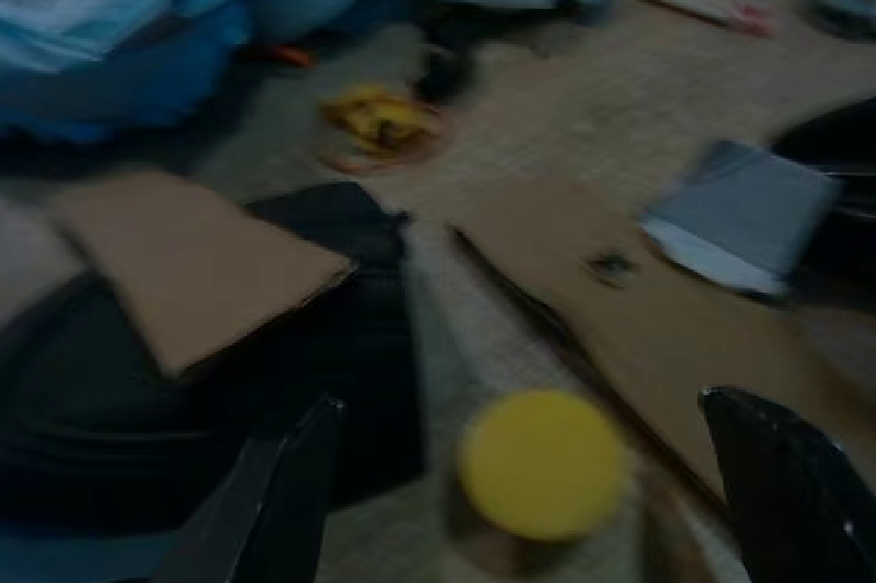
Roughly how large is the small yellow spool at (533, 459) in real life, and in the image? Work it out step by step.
True size ~ 3.2 cm
Edges: (470, 428), (618, 502)
Apparent size = sqrt((618 - 470)**2 + (502 - 428)**2) = 165 px
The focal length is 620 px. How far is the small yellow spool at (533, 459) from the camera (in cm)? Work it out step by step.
Distance = focal length * true size / apparent size = 620 * 3.2 / 165 = 12.0 cm
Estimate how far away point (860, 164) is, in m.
0.17
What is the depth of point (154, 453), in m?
0.12
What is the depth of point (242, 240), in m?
0.15
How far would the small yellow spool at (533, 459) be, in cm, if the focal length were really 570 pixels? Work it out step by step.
Distance = focal length * true size / apparent size = 570 * 3.2 / 165 = 11.1 cm
